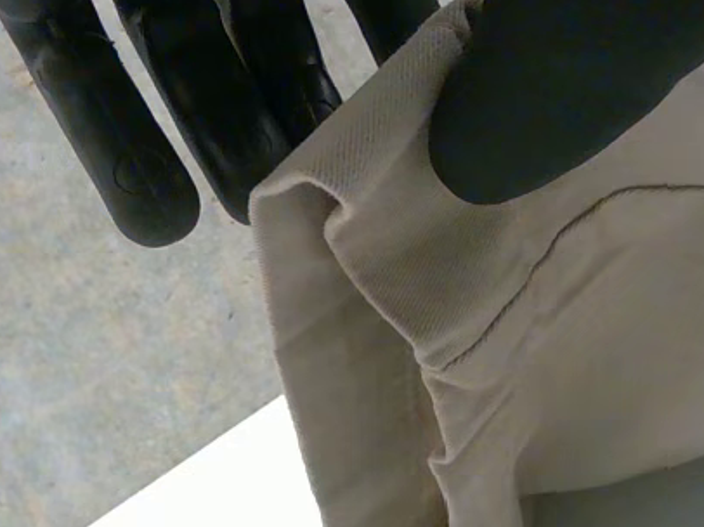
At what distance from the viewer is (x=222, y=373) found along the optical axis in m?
0.711

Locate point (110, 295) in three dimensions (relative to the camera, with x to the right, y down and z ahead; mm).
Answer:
(-243, 32, 680)

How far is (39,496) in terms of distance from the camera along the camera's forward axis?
67.7cm

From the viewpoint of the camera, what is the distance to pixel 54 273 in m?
0.666

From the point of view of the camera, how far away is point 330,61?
715 mm

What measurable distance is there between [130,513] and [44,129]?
1.257 feet

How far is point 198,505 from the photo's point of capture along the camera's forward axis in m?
0.600

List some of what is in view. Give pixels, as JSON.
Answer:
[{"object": "stitched hem", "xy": [422, 279]}]

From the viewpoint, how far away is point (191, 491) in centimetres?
63.2

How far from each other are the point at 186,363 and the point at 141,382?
48 millimetres

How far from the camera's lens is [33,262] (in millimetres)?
661

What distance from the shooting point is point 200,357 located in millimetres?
704

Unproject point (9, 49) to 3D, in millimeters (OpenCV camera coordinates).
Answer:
(-333, -208, 640)

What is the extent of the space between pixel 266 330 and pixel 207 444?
0.133 meters

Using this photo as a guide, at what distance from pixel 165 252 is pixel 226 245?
0.202 feet
